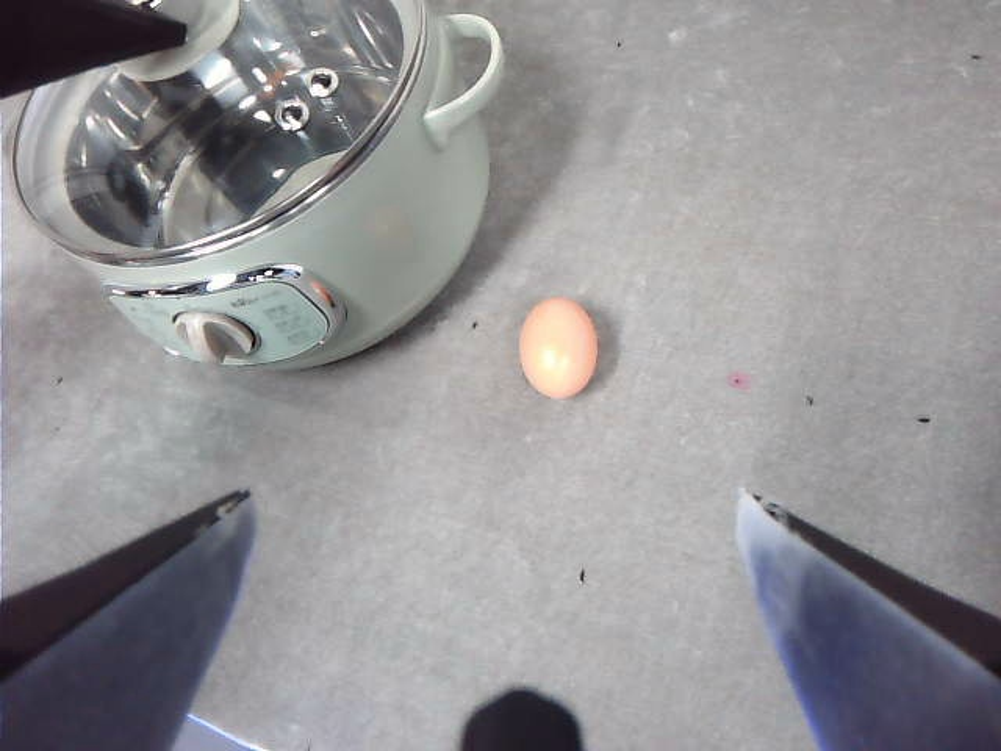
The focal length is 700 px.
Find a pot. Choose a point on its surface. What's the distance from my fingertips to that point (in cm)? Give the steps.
Where the fingertips would meet: at (512, 509), depth ≈ 13.4 cm
Pot: at (399, 202), depth ≈ 35.4 cm
Forward = object depth - fingertip depth = 35.4 - 13.4 = 22.0 cm
Right of the fingertips ≈ -5.7 cm
Down from the fingertips ≈ -11.2 cm
Total distance = √(forward² + right² + down²) = √(22.0² + (-5.7)² + (-11.2)²) = 25.3 cm
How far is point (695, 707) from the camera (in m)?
0.320
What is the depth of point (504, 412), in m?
0.403
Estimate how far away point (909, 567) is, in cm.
32.2
